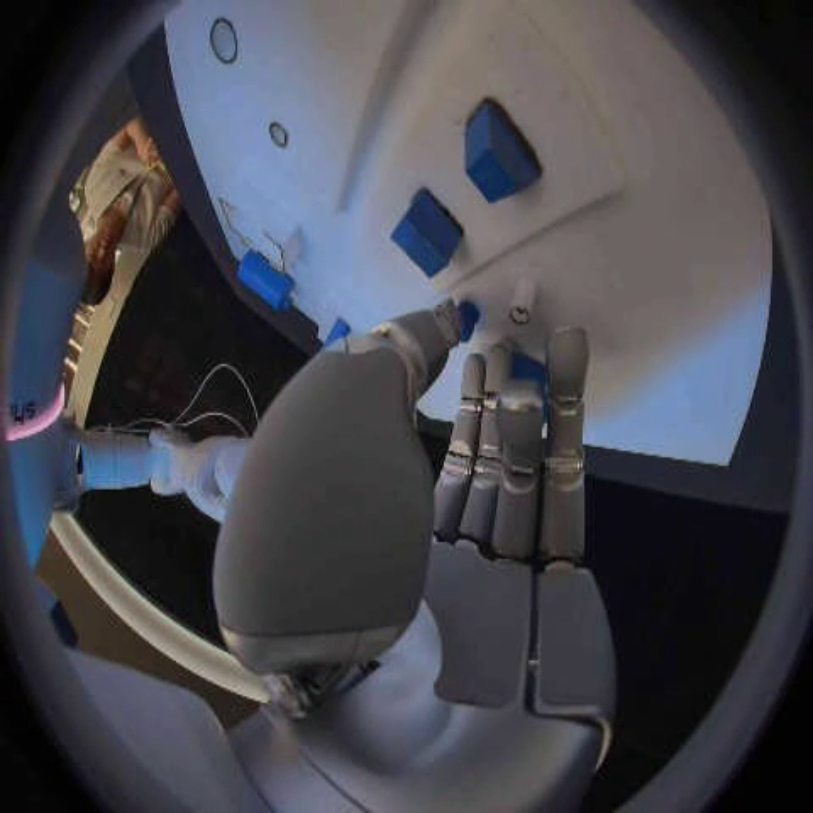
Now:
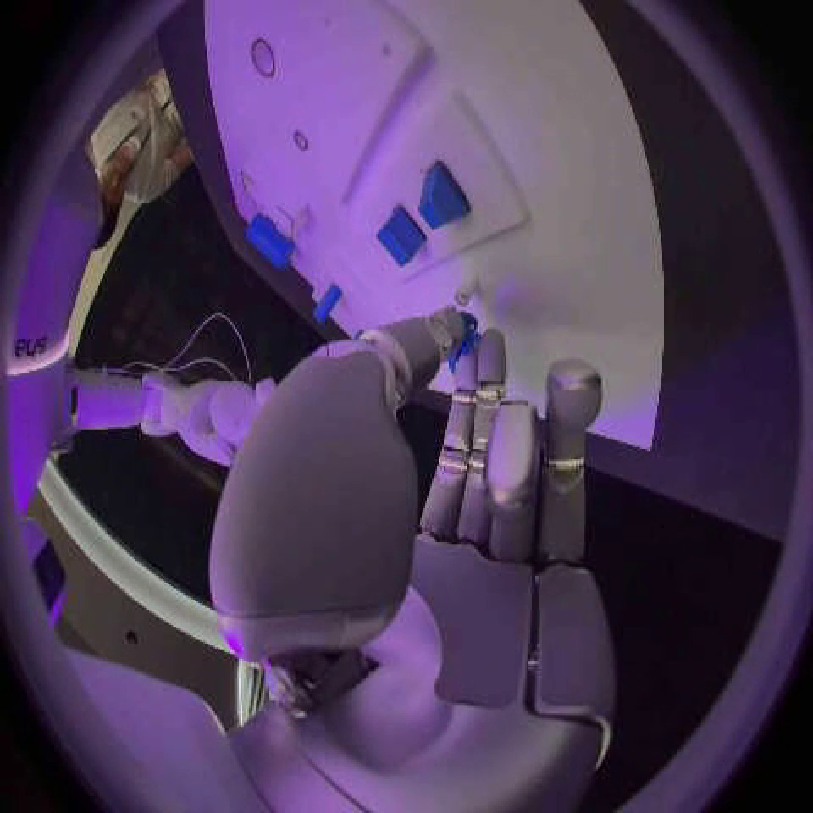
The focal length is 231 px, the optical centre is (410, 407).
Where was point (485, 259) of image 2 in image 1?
[550, 255]
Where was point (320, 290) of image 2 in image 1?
[326, 327]
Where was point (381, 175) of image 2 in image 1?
[391, 148]
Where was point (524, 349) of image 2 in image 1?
[591, 371]
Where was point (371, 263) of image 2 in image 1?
[383, 284]
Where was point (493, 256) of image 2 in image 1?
[564, 248]
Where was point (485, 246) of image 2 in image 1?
[552, 234]
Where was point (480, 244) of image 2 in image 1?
[545, 232]
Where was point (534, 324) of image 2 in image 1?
[612, 338]
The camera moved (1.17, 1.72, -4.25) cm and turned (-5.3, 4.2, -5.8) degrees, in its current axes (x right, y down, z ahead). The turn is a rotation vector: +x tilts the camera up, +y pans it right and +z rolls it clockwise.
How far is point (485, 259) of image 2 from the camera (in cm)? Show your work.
In image 1: (550, 255)
Lens distortion: too large to triangulate
Depth by eye ≈ 11.3 cm
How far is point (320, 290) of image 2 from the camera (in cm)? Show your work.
In image 1: (326, 327)
Lens distortion: too large to triangulate
Depth by eye ≈ 31.4 cm
